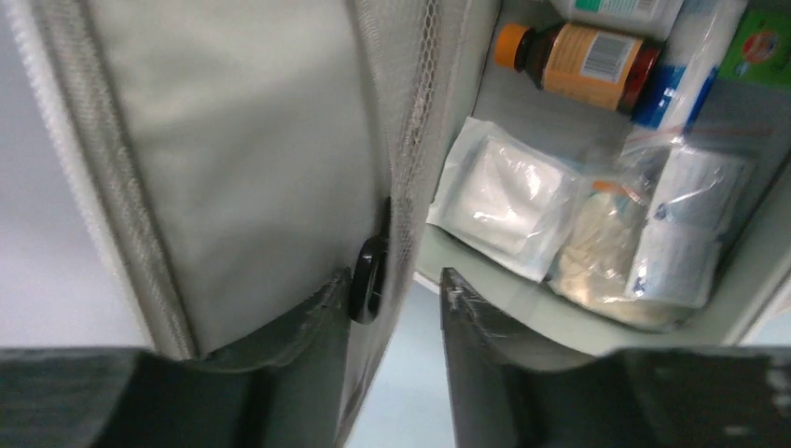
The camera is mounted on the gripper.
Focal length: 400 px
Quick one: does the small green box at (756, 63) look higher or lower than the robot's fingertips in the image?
Higher
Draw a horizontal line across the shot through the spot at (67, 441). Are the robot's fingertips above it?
Yep
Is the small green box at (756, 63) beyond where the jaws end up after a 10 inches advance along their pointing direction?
Nope
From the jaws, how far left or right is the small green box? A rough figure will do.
Right: 8 inches
